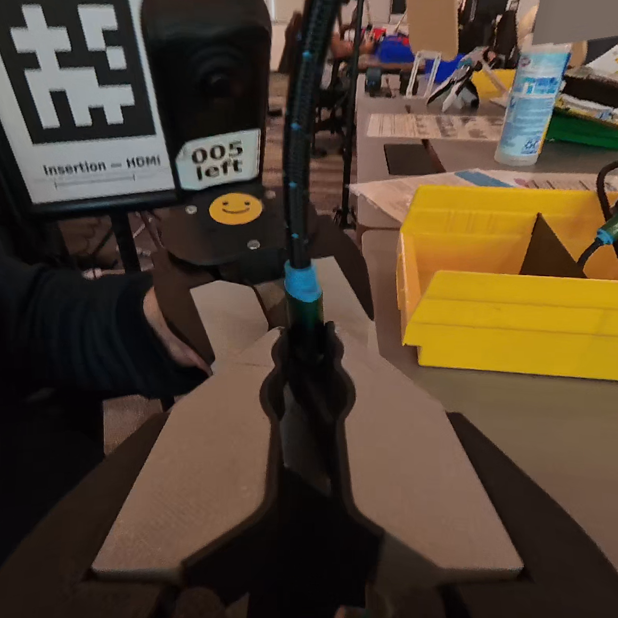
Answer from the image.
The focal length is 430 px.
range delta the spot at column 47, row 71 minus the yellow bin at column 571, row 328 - 8.0in
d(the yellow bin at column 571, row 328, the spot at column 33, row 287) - 17.9in
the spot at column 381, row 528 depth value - 2.5in
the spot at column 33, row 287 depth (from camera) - 15.1in
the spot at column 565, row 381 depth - 14.8in
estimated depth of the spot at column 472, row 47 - 189.6in
